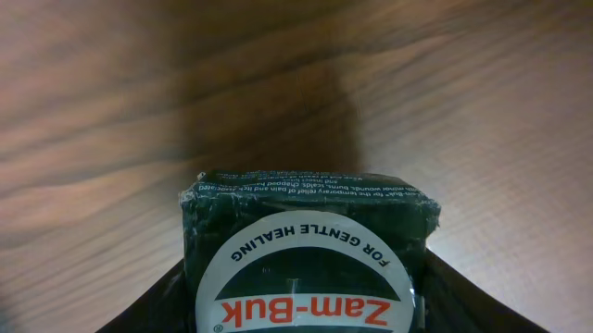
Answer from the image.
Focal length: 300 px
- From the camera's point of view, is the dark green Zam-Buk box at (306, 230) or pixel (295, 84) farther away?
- Pixel (295, 84).
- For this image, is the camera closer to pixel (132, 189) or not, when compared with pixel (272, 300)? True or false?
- False.
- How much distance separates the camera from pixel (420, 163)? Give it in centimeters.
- 12.4 centimeters.
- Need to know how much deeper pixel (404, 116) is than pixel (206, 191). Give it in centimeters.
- 4.8 centimeters.
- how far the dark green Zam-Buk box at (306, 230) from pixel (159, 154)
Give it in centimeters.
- 8.1 centimeters.
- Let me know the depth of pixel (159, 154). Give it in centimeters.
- 12.3 centimeters.
